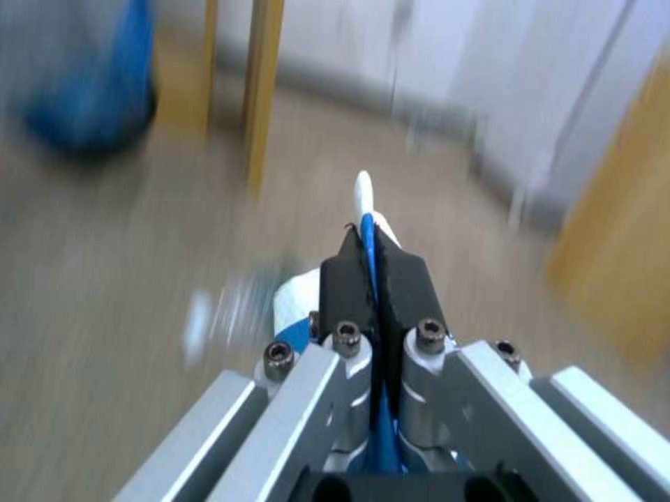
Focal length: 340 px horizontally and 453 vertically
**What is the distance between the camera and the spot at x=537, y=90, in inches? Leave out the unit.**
36.0

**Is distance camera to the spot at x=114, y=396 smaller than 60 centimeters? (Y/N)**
Y

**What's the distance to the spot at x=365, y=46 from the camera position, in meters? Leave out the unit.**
1.182

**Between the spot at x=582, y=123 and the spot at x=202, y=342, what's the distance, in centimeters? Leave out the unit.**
95.3

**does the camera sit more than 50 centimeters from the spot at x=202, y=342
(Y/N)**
N

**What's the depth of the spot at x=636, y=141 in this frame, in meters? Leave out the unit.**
0.593

